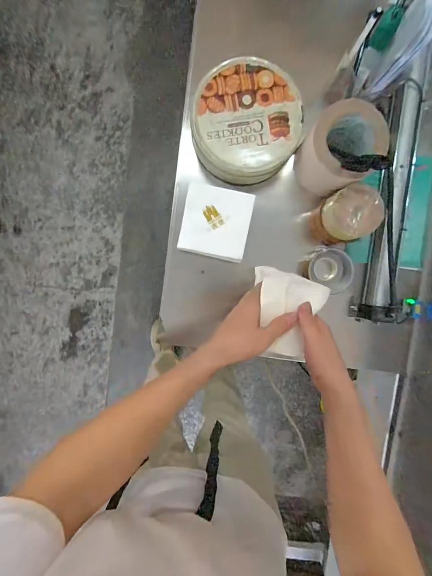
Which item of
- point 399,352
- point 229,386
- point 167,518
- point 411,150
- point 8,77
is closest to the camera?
point 167,518

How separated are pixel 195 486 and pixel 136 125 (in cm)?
136.4

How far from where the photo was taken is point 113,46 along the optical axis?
4.146 ft

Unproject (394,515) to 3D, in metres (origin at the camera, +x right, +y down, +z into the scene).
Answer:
(0.209, 0.266, 0.331)

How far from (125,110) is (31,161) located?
48.1 cm

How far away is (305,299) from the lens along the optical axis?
41.6 centimetres

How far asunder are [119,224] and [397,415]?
1.211 meters

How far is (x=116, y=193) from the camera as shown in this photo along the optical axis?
1.276m

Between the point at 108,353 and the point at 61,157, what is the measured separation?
36.44 inches

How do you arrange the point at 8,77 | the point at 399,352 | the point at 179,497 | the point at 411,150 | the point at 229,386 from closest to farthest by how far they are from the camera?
1. the point at 179,497
2. the point at 411,150
3. the point at 399,352
4. the point at 229,386
5. the point at 8,77

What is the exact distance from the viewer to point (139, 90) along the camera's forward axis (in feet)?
4.197

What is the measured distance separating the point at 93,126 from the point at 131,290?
771 mm

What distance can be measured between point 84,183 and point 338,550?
4.696 feet

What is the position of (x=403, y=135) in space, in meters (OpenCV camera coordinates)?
(0.333, -0.270, 0.501)

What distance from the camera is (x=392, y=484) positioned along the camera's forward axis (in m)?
0.560

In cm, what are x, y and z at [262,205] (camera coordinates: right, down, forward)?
(10.3, -18.1, 62.1)

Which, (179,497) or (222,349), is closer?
(222,349)

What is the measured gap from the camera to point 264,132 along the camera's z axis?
47.5 centimetres

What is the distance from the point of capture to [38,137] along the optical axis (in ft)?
4.160

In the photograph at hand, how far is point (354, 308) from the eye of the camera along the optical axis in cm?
54.9

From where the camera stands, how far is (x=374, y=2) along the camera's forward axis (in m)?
0.592

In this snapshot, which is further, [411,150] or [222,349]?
[411,150]

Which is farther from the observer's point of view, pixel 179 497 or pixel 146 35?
pixel 146 35
